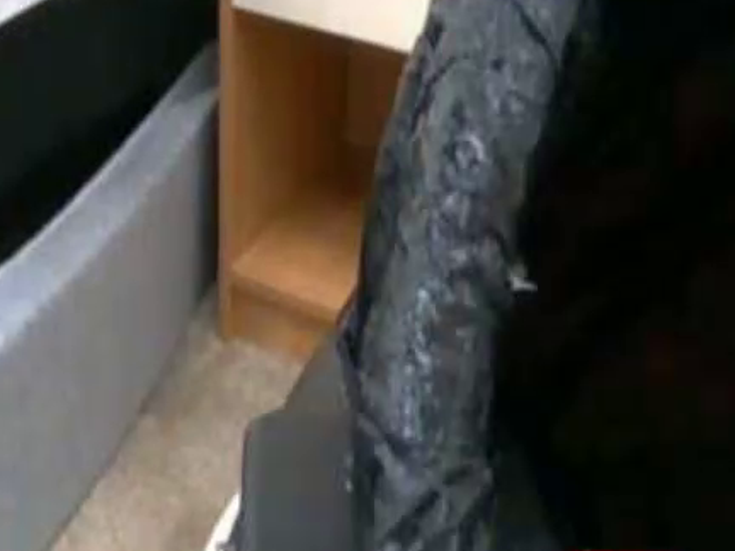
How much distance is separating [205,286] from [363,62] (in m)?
0.317

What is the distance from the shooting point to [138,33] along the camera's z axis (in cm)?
75.7

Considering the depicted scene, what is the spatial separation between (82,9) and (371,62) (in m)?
0.466

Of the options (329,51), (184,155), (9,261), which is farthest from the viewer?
(329,51)

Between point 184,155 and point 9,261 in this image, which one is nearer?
point 9,261

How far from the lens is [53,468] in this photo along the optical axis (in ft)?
2.131

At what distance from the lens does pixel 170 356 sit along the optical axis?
851mm

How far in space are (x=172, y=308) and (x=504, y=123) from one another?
74.3 centimetres

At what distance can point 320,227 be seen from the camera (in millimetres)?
954

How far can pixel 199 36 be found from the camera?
84.9 centimetres

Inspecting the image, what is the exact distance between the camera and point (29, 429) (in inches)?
23.76

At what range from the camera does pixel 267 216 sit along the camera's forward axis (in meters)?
0.926

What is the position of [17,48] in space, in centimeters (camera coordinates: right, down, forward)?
(-26.1, -12.7, 61.2)

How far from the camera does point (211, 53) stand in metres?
0.868

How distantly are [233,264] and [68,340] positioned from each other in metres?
0.264

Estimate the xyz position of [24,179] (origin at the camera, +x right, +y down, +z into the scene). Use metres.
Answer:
(-0.275, -0.058, 0.650)

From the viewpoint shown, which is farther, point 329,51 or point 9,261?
point 329,51

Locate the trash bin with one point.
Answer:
(465, 213)
